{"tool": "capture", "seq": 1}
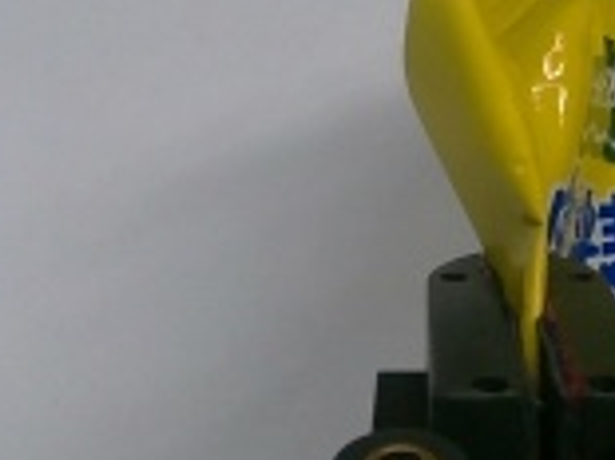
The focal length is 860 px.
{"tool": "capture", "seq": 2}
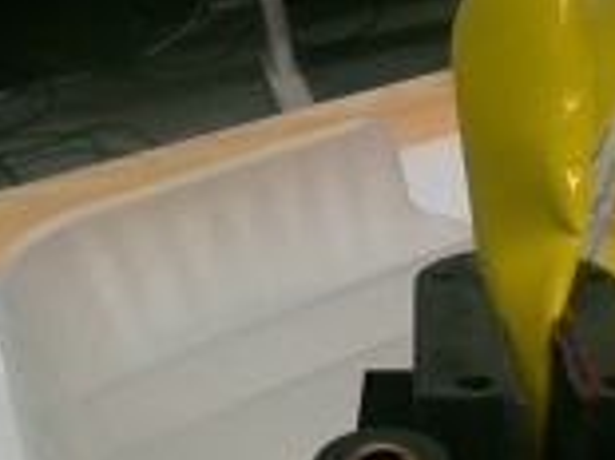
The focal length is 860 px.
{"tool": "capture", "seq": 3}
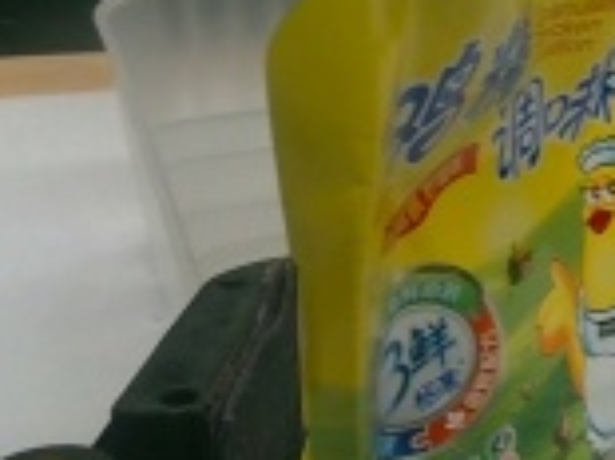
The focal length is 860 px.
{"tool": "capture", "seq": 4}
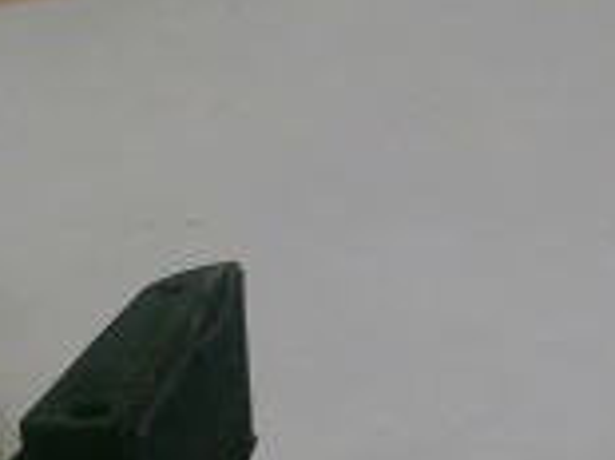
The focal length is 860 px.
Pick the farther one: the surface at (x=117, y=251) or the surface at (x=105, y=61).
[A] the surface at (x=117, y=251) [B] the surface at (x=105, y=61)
B
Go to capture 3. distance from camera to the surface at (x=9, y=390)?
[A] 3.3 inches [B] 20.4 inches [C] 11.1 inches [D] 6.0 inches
C
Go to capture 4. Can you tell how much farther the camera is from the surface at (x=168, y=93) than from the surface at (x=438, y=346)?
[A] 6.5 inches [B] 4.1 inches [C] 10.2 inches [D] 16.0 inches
B
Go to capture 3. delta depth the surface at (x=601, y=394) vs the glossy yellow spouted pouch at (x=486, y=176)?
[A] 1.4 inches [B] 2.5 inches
A
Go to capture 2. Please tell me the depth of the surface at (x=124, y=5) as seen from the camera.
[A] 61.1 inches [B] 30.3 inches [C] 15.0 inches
A
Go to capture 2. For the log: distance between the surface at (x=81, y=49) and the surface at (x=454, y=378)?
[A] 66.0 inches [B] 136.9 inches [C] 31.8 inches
A
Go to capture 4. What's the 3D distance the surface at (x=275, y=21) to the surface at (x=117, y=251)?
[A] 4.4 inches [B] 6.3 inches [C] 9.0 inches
B
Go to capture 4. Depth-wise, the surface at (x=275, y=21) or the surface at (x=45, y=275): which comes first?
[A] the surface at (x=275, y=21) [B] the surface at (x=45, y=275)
B
